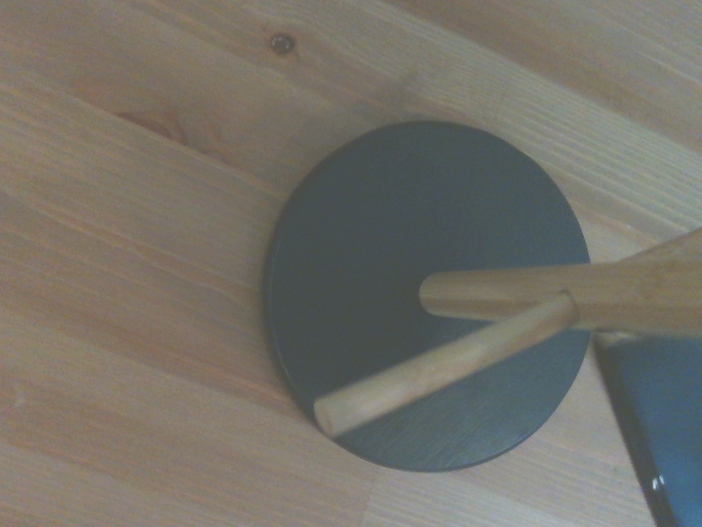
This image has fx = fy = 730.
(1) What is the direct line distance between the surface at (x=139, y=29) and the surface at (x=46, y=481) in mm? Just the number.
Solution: 191
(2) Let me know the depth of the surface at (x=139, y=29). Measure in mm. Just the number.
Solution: 321
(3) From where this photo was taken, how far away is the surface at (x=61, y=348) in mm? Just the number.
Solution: 303
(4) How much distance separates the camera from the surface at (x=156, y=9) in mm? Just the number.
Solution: 323
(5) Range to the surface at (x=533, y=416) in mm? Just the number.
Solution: 332
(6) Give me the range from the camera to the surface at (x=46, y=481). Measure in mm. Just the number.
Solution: 297
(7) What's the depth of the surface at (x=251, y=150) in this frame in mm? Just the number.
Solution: 328
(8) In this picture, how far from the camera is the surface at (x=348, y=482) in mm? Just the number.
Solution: 325
